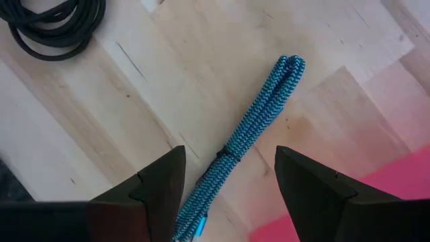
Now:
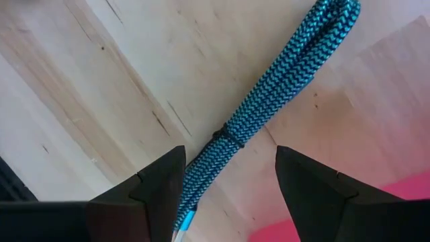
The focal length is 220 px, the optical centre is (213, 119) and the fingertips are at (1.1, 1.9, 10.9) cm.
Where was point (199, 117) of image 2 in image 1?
[204, 143]
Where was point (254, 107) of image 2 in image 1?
[246, 131]
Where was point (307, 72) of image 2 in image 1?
[278, 105]
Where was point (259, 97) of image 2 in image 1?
[248, 123]
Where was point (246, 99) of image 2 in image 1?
[238, 126]
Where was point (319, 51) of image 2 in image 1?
[284, 91]
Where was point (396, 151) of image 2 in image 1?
[348, 158]
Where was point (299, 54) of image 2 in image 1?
[272, 93]
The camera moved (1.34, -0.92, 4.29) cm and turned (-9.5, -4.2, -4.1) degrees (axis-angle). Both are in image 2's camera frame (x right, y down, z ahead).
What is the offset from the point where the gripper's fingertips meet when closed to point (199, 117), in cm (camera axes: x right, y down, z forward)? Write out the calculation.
Same point in image 1: (204, 143)
Lens distortion: small
Without the rotation = (204, 143) rotated by (9.5, 4.2, 4.1) degrees = (220, 106)
Disparity in x = 220 − 199 = 21 px
Pixels from centre = 220 − 213 = 7 px
Depth = (focal length × move right − pixels from centre × move ahead) / disparity = (220 × 1.34 − 7 × 4.29) / 21 = (294.8 − 30.03) / 21 = 264.77 / 21 = 12.6 cm
Right of the camera = (x − centre x) × depth / focal length = (199 − 213) × 12.6 / 220 = -0.8 cm
Down from the camera = (y − centre y) × depth / focal length = (117 − 119) × 12.6 / 220 = -0.1 cm
Offset = (right, down, depth) − fingertips = (-0.8, -0.1, 12.6) − (1.1, 1.9, 10.9) = (-1.9, -2.0, 1.7) cm
Between the fingers? no
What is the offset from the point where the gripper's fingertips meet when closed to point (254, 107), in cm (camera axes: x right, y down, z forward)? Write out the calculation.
Same point in image 1: (246, 131)
Lens distortion: small
Without the rotation = (246, 131) rotated by (9.5, 4.2, 4.1) degrees = (263, 97)
Disparity in y = 97 − 107 = -10 px
Pixels from centre = 97 − 119 = -22 px
Depth = (focal length × move down − pixels from centre × move ahead) / disparity = (220 × (-0.92) − (-22) × 4.29) / (-10) = (-202.4 − (-94.38)) / (-10) = -108.02 / (-10) = 10.8 cm
Right of the camera = (x − centre x) × depth / focal length = (254 − 213) × 10.8 / 220 = 2.0 cm
Down from the camera = (y − centre y) × depth / focal length = (107 − 119) × 10.8 / 220 = -0.6 cm
Offset = (right, down, depth) − fingertips = (2.0, -0.6, 10.8) − (1.1, 1.9, 10.9) = (0.9, -2.5, -0.1) cm
Between the fingers? no
